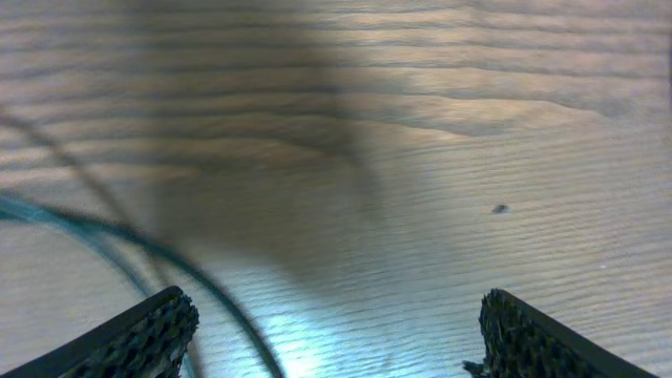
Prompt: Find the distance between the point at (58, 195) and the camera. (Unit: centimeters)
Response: 15.2 cm from the camera.

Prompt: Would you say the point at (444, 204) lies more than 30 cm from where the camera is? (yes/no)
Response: No.

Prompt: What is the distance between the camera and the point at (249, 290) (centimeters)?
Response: 16.3 cm or so.

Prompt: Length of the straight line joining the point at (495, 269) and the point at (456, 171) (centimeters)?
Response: ~5.6 cm

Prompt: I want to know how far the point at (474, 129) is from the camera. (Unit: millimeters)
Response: 181 mm from the camera.

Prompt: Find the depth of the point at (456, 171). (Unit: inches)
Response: Approximately 7.1 in.

